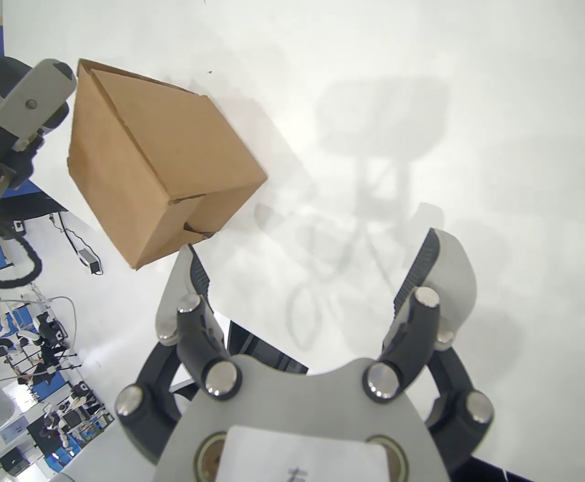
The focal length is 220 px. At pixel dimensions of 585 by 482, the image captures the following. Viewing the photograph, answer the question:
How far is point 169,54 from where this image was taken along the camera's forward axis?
0.546ft

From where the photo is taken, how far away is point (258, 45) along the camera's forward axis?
138 millimetres

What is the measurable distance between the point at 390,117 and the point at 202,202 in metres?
0.115

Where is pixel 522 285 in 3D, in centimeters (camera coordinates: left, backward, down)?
(-12.4, -11.8, 3.3)

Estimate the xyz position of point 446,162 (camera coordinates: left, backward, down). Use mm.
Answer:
(-77, -117, -35)

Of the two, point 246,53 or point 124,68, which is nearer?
point 246,53

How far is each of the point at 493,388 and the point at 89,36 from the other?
48.4 cm

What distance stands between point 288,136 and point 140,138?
0.086m

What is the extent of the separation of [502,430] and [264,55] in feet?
1.043

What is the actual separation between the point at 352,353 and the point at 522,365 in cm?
11.1

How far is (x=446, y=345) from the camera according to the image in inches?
2.86

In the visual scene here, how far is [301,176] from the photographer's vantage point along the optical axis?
152 millimetres

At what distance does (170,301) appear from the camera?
0.084 m

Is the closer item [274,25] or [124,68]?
[274,25]

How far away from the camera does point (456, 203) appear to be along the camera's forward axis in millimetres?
120

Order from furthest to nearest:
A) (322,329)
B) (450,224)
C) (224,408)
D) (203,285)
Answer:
(322,329) > (450,224) > (203,285) > (224,408)

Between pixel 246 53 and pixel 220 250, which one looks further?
pixel 220 250

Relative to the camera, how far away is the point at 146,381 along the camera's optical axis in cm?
6.6

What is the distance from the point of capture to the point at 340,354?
186 millimetres

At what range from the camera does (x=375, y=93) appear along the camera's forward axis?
0.395ft

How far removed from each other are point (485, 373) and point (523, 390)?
2.7 cm

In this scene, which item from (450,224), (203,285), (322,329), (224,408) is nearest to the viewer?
(224,408)

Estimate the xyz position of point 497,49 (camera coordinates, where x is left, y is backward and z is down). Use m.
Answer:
(-0.090, -0.095, -0.083)
